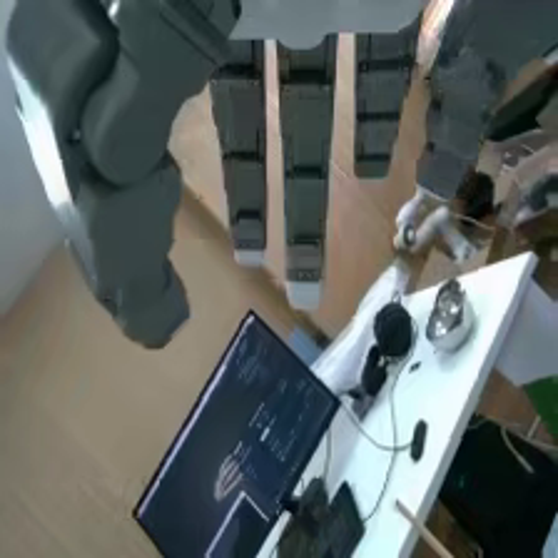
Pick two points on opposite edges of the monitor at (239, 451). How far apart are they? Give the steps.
Physical size ~ 33.1 cm
Edges: (184, 420), (294, 483)
Size in pixels = sqrt((294 - 184)**2 + (483 - 420)**2) = 127 px
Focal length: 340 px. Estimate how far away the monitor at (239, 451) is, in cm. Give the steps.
Depth = focal length * physical size / size in pixels = 340 * 33.1 / 127 = 88.6 cm
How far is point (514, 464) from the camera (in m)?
0.784
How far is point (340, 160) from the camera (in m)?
2.864
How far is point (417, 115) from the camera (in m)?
3.025
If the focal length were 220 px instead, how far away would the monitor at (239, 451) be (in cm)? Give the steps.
Depth = focal length * physical size / size in pixels = 220 * 33.1 / 127 = 57.3 cm
